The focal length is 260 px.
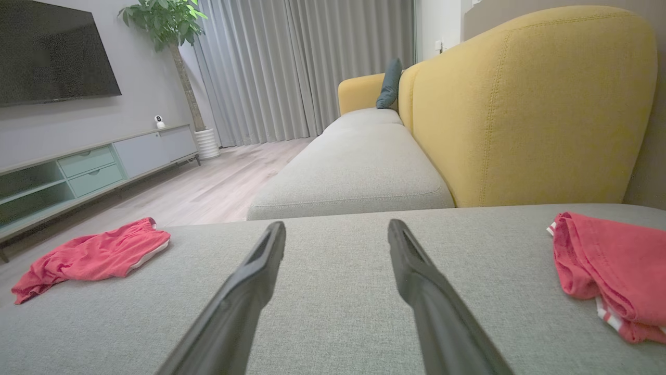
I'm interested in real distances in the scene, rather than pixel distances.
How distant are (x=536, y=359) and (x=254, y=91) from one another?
422.8 centimetres

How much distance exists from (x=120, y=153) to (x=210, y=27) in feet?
7.95

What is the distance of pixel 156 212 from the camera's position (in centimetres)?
180.7

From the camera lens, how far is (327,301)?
0.27 metres

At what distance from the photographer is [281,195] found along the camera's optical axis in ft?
2.33

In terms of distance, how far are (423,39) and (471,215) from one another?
294.3cm

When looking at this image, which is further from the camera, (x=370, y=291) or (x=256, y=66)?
(x=256, y=66)

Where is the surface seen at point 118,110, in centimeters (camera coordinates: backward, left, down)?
(-246.1, 212.1, -96.8)

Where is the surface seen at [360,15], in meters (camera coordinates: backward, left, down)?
(-3.188, -0.348, -2.444)

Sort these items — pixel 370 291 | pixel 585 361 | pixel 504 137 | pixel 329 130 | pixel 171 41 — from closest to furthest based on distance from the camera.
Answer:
pixel 585 361 → pixel 370 291 → pixel 504 137 → pixel 329 130 → pixel 171 41

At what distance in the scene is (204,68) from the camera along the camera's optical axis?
12.166 feet

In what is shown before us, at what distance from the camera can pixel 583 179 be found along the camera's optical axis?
48.3 centimetres

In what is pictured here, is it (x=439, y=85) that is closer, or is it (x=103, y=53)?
(x=439, y=85)

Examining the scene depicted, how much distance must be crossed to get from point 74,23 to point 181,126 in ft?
3.82

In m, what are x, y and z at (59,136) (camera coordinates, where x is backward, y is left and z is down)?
(-1.957, 2.202, -0.578)

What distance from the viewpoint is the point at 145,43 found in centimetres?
276.8

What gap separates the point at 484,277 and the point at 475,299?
0.04 m

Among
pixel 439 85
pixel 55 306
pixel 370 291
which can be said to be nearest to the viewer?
pixel 370 291

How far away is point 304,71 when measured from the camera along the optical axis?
3.54 m

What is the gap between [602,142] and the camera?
1.473 feet

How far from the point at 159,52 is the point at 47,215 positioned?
90.77 inches

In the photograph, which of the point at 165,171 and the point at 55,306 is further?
the point at 165,171

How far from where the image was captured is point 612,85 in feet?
1.34
